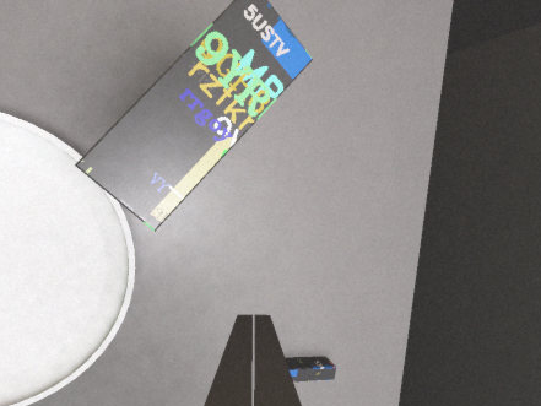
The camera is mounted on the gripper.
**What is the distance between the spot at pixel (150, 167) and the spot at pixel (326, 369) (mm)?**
302

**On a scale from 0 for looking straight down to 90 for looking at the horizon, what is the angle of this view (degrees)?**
23

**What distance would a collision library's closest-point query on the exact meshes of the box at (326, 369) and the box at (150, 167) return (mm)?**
215

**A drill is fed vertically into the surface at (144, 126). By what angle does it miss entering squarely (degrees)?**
0

